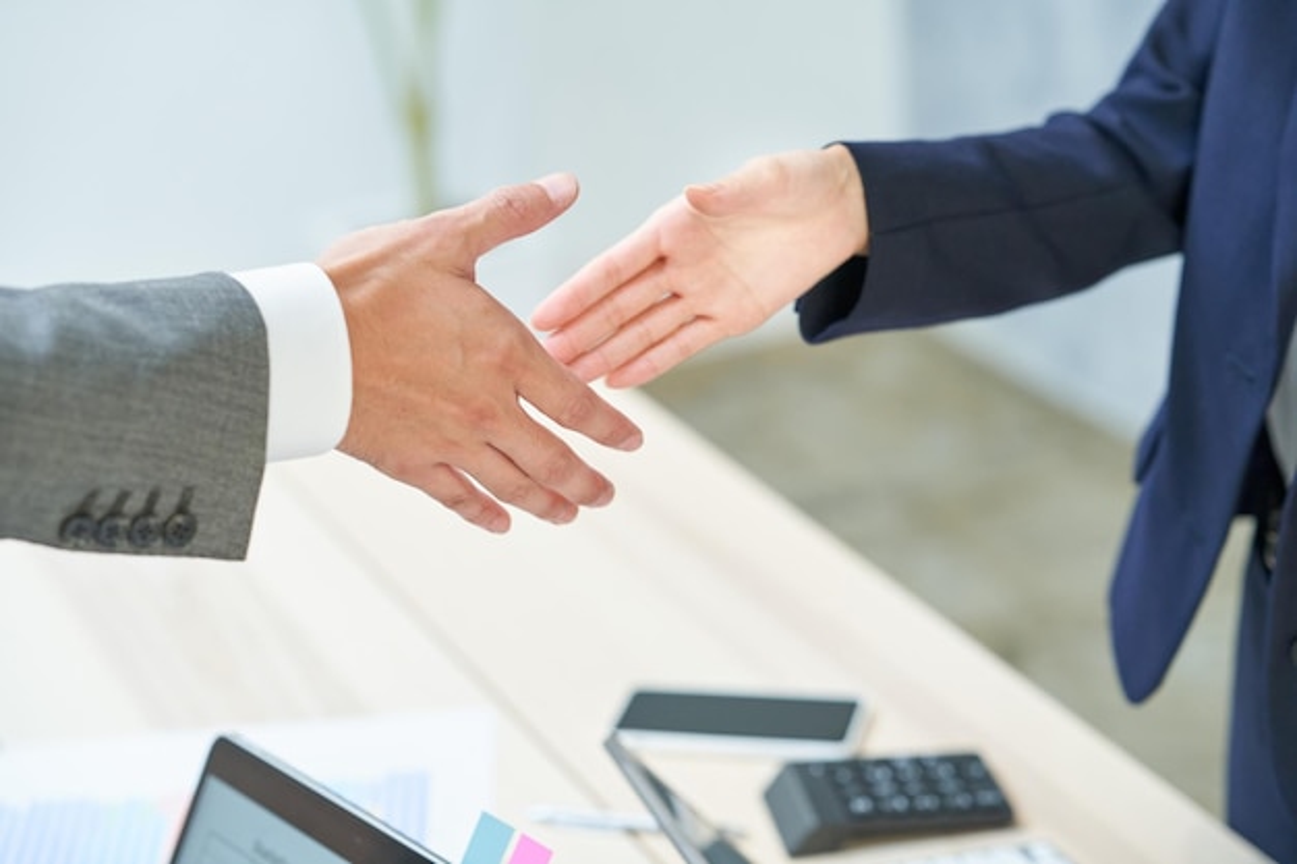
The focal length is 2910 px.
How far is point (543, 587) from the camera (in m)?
1.749
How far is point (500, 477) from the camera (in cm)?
137.3
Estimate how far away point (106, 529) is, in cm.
123.8
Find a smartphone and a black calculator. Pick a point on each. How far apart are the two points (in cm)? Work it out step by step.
Smartphone: pixel (744, 722), depth ≈ 159.1 cm
Black calculator: pixel (883, 798), depth ≈ 149.8 cm
Offset across the image ≈ 7.5 cm
Depth offset = 159.1 - 149.8 = 9.3 cm
Straight-line distance = √(offset across the image² + depth offset²) = √(7.5² + 9.3²) = 11.9 cm
